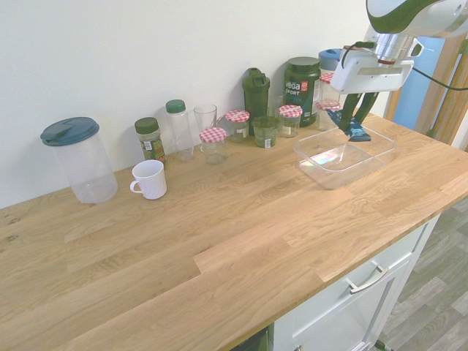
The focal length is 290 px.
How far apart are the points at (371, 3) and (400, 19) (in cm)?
5.4
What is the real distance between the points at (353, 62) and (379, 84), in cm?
11.1
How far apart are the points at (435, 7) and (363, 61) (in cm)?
14.8
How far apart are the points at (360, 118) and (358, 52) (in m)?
0.169
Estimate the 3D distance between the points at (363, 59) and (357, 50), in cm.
2.1
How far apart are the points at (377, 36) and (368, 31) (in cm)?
2.5
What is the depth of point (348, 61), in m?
0.544
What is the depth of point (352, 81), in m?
0.565
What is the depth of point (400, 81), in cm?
63.6
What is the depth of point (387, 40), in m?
0.531
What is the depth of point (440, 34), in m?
0.455
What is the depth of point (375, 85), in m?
0.604
